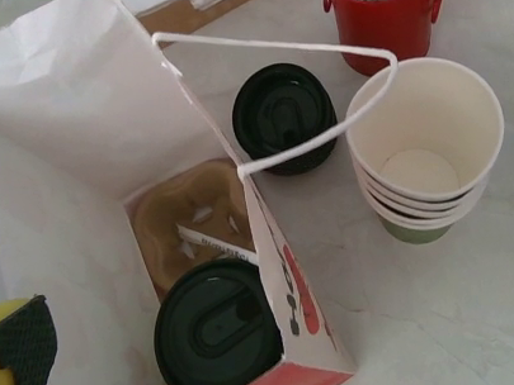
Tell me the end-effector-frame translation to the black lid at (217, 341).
left 4.5 centimeters, down 16.9 centimeters, forward 14.3 centimeters
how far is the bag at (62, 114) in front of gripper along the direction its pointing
21.7 centimeters
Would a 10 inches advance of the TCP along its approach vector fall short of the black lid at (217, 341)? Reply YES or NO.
NO
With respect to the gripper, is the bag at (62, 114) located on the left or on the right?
left
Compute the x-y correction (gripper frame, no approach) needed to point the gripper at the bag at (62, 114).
left 14.5 centimeters, down 5.4 centimeters
